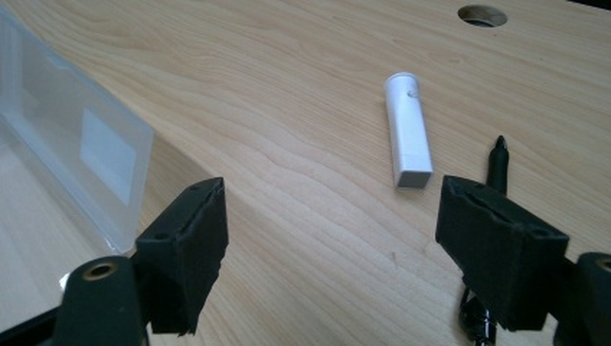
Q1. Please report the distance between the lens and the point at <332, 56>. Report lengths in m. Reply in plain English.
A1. Maybe 0.293 m.

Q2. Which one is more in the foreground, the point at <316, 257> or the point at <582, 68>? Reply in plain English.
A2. Closer: the point at <316, 257>

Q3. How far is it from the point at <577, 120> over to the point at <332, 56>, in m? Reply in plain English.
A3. ~0.200 m

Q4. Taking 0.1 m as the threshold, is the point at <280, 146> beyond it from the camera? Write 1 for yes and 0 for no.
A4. 1

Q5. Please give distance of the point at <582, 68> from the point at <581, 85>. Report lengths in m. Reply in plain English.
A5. Approximately 0.027 m.

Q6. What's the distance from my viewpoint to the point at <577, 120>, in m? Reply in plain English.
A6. 0.232 m, roughly.

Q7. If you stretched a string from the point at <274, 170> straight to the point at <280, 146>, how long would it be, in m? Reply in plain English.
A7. roughly 0.023 m

